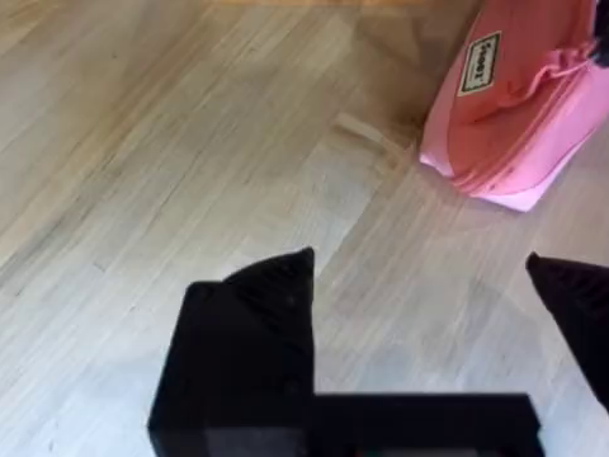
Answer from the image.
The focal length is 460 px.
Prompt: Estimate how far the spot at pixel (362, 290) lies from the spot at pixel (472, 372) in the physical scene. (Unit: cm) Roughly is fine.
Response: 7

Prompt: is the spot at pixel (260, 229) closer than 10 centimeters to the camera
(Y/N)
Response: N

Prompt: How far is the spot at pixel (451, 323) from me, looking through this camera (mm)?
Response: 254

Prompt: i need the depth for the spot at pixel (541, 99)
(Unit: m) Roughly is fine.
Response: 0.21

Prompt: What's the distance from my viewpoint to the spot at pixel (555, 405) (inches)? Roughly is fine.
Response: 10

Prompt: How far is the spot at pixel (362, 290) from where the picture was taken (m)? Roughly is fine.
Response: 0.26

